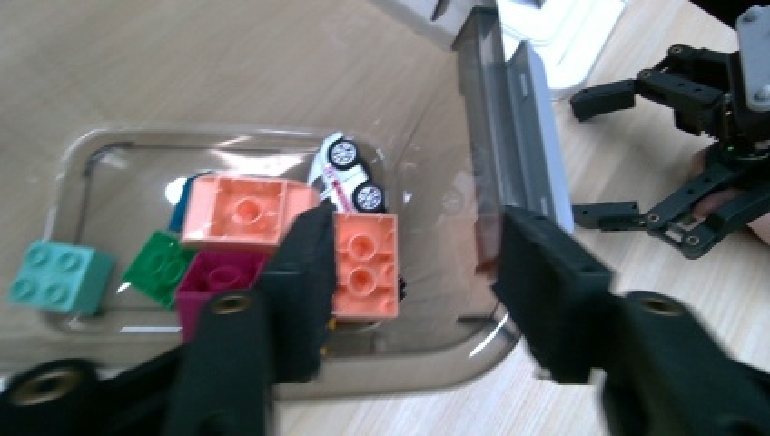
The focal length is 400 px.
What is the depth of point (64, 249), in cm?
19.7
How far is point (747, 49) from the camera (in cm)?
18.0
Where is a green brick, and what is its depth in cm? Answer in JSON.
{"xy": [162, 266], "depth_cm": 20.3}
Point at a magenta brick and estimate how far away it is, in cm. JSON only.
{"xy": [213, 277], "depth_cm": 17.4}
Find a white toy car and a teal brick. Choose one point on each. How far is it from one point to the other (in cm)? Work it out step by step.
White toy car: pixel (351, 178), depth: about 21.1 cm
Teal brick: pixel (59, 277), depth: about 19.3 cm
Offset across the image: about 15.1 cm
Depth offset = 21.1 - 19.3 = 1.8 cm
Straight-line distance = sqrt(offset across the image^2 + depth offset^2) = sqrt(15.1^2 + 1.8^2) = 15.2 cm
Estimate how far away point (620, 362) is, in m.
0.065
